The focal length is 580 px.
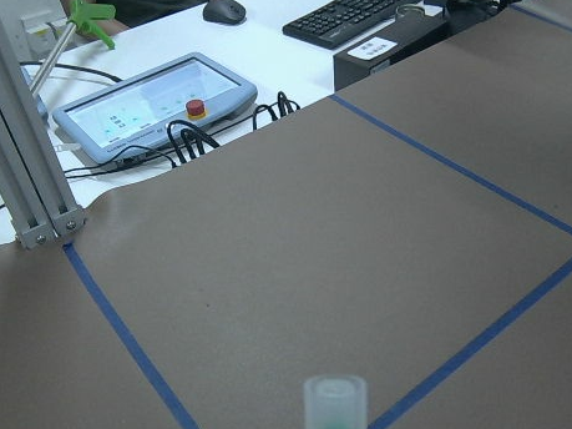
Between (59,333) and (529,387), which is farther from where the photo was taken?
(59,333)

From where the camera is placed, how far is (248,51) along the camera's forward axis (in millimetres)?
1171

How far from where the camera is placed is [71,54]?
1239 millimetres

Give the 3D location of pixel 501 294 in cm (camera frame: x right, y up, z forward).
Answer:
(19.2, -7.2, 51.3)

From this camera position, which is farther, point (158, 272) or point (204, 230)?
point (204, 230)

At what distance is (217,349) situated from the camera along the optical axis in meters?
0.50

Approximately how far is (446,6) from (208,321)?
2.897 feet

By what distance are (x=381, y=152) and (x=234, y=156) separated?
17.9 cm

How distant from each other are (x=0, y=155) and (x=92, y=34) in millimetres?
841

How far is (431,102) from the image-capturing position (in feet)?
2.52

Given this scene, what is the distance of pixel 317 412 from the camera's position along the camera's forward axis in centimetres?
16.3

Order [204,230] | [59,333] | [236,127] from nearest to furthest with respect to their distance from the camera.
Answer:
[59,333]
[204,230]
[236,127]

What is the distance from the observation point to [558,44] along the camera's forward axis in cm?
86.3

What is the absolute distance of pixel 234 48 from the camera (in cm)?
119.2

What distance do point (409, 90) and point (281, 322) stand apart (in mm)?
426

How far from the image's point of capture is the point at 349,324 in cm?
50.3

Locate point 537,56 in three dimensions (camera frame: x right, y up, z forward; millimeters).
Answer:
(369, 231, 838)

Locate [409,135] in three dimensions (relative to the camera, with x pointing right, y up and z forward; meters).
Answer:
(0.153, 0.098, 0.715)

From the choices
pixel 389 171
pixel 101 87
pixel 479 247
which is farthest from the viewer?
pixel 101 87

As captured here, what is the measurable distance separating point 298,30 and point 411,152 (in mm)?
606

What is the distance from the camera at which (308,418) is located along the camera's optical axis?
0.545ft

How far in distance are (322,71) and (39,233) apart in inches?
25.39
